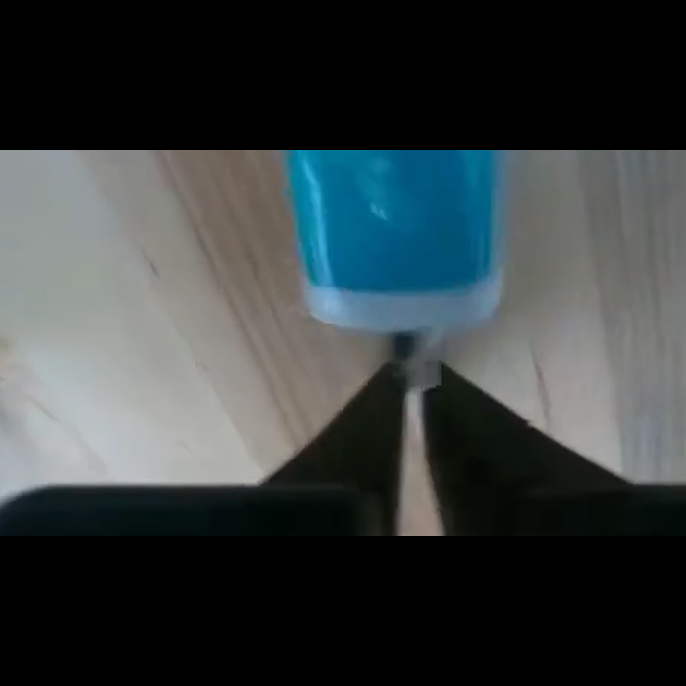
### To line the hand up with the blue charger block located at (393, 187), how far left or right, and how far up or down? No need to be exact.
Left: 1 cm / up: 5 cm.

